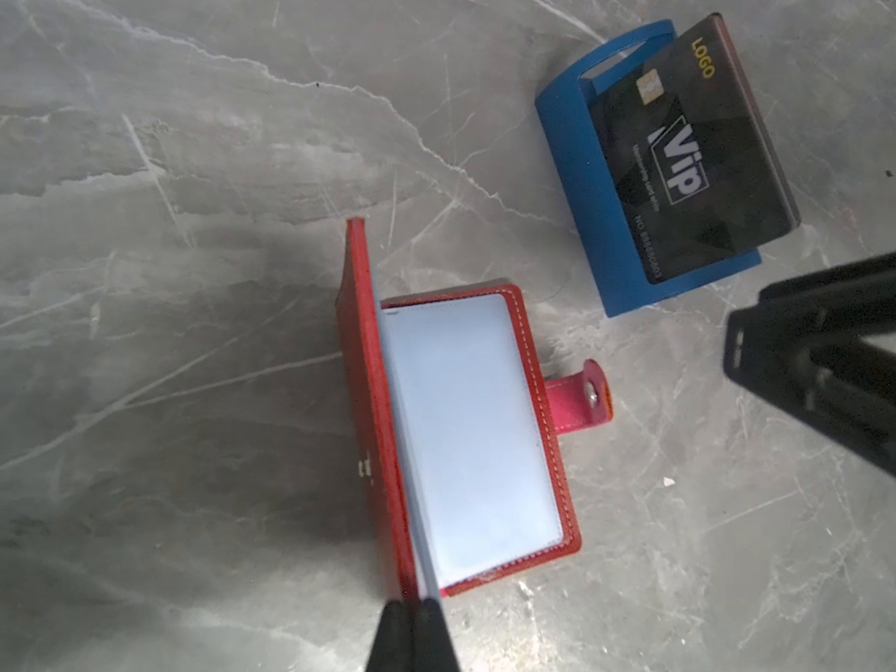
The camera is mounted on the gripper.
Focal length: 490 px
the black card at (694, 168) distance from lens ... 20.0 centimeters.
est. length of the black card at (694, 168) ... 8.6 centimeters.
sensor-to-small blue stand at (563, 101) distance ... 22.4 centimeters.
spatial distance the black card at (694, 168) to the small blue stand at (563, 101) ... 6.4 centimeters.
